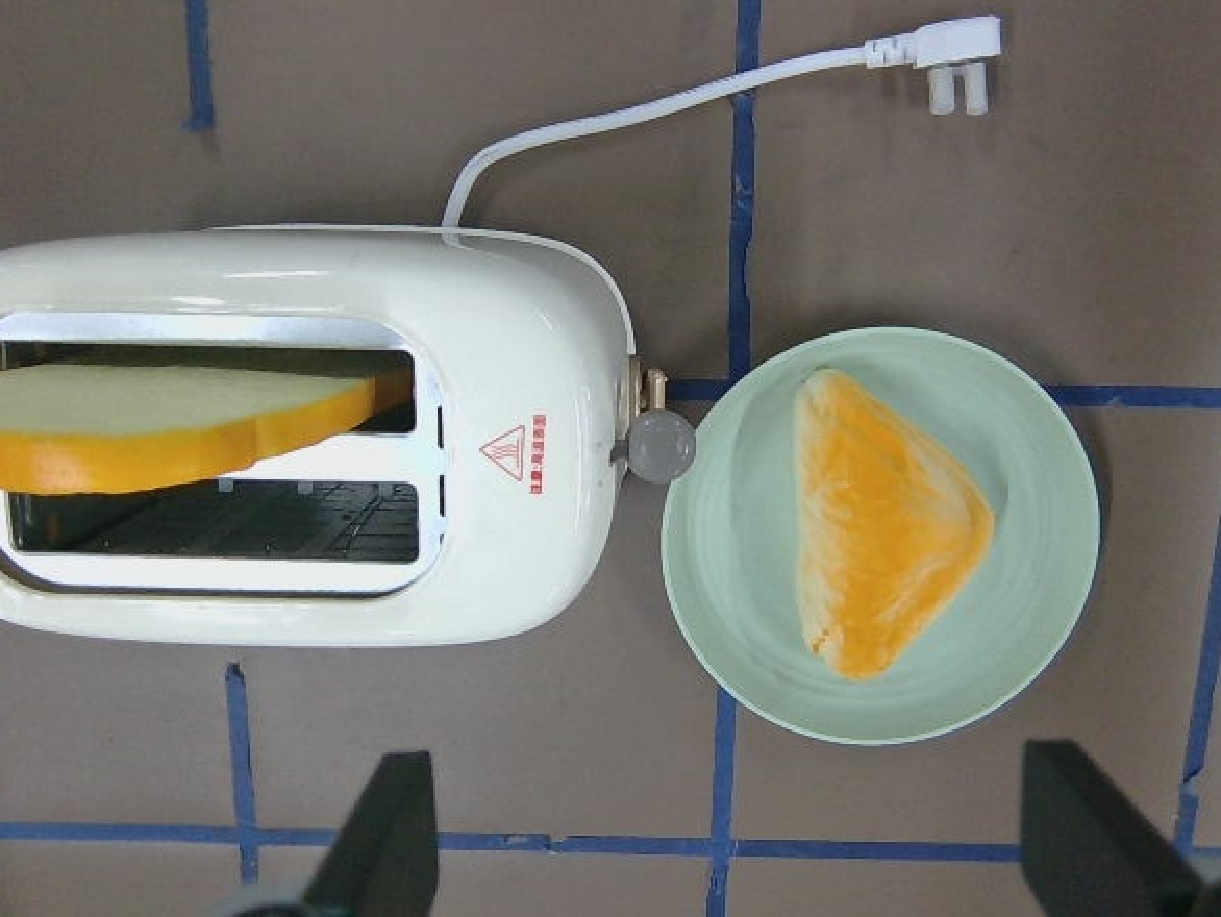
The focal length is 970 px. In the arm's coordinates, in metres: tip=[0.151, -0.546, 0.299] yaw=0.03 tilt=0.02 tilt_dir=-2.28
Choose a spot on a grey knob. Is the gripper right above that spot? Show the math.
Grey knob: at (661, 438)
Where the gripper would land: (687, 464)
Gap right in the image ~ -0.010 m
Gap up in the image ~ 0.031 m
Image right, in the arm's axes = (cos(yaw), sin(yaw)) = (cos(0.03), sin(0.03)) = (1.000, 0.030)
Image up, in the arm's axes = (-sin(yaw), cos(yaw)) = (-0.030, 1.000)
Move = gap right * image right + gap up * image up = -0.010 * (1.000, 0.030) + 0.031 * (-0.030, 1.000) = (-0.011, 0.031) m
New position = tip + move = (0.151, -0.546) + (-0.011, 0.031) = (0.140, -0.515) m
Length of the move = sqrt((-0.011)**2 + 0.031**2) = 0.033 m
Lined up (within 0.02 m)? 0.033 >= 0.02, so no
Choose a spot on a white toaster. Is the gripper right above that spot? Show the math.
White toaster: at (449, 522)
Where the gripper would land: (687, 464)
Gap right in the image ~ -0.076 m
Gap up in the image ~ 0.009 m, after correcting for the viewing angle (in raw pixels, the point is below the landing spot)
Image right, in the arm's axes = (cos(yaw), sin(yaw)) = (cos(0.03), sin(0.03)) = (1.000, 0.030)
Image up, in the arm's axes = (-sin(yaw), cos(yaw)) = (-0.030, 1.000)
Move = gap right * image right + gap up * image up = -0.076 * (1.000, 0.030) + 0.009 * (-0.030, 1.000) = (-0.076, 0.007) m
New position = tip + move = (0.151, -0.546) + (-0.076, 0.007) = (0.075, -0.539) m
Length of the move = sqrt((-0.076)**2 + 0.007**2) = 0.076 m
Lined up (within 0.02 m)? 0.076 >= 0.02, so no
